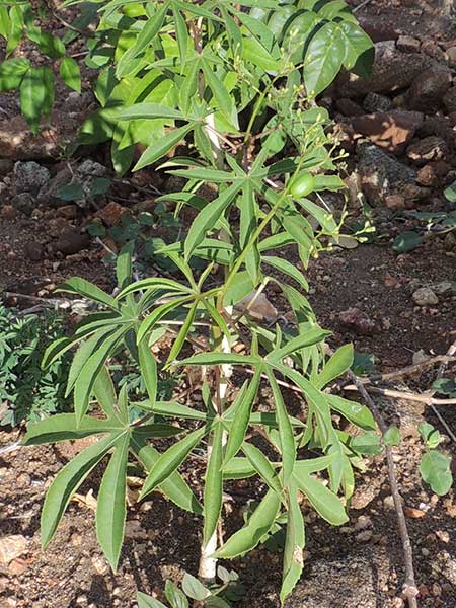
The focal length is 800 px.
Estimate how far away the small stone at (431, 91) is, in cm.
305.3
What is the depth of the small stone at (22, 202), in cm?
274.6
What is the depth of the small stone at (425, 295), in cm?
222.9
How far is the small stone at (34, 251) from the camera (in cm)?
251.8
